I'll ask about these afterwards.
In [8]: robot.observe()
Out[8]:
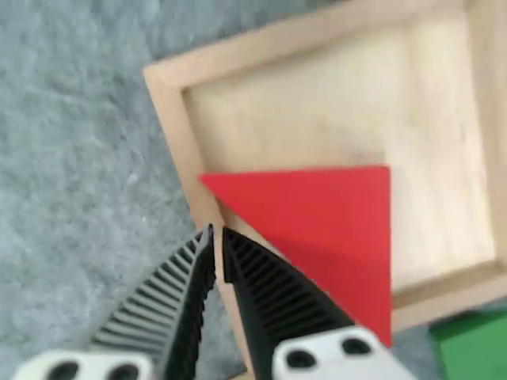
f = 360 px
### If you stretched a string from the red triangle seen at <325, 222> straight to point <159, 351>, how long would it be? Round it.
3 inches

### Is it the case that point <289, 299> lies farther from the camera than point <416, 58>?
no

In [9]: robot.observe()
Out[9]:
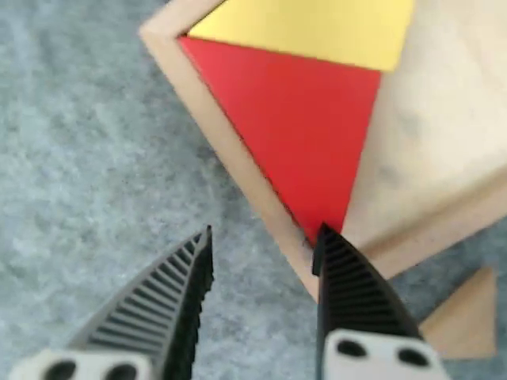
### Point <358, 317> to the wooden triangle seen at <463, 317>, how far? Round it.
3 inches

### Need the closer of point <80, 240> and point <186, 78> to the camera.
point <186, 78>

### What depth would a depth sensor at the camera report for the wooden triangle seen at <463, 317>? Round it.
5 inches

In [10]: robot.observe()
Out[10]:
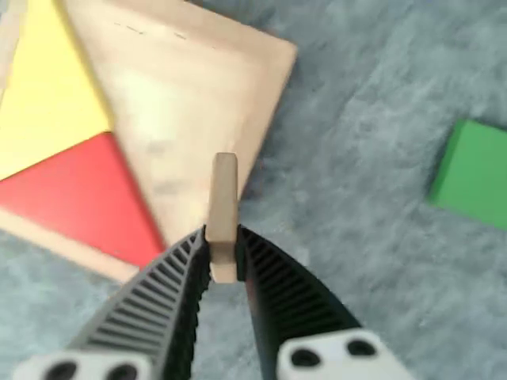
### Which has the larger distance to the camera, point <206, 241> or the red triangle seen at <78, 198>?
the red triangle seen at <78, 198>

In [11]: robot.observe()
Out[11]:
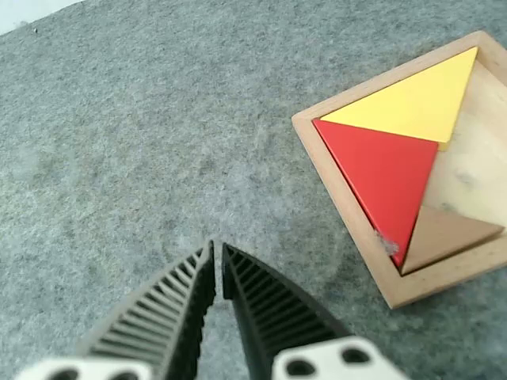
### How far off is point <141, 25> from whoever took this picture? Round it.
13 inches

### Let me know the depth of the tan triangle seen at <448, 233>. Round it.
6 inches

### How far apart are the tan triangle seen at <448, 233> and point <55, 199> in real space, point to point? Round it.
10 inches

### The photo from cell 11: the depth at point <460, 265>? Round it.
6 inches

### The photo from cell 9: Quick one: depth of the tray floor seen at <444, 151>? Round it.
5 inches

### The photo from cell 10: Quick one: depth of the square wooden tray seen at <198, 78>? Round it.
6 inches

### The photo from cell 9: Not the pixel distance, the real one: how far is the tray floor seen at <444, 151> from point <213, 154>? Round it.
3 inches

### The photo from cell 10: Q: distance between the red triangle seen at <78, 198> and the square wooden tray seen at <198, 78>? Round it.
3 inches

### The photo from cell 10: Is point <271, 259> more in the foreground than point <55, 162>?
yes

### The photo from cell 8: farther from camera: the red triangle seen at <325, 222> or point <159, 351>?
the red triangle seen at <325, 222>

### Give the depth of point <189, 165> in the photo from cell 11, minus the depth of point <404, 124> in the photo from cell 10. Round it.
3 inches

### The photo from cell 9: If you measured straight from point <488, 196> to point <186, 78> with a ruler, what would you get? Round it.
4 inches

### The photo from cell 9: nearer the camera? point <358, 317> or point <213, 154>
point <358, 317>

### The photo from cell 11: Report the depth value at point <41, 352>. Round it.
8 inches

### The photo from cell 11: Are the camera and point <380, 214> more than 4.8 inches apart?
yes

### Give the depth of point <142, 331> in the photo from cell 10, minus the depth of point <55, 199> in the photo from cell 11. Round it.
-7 inches

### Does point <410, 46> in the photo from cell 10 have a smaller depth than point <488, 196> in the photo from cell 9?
no

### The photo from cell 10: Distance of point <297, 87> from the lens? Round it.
6 inches

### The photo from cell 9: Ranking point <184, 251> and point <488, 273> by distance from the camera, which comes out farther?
point <488, 273>

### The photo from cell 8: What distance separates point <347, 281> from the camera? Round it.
5 inches

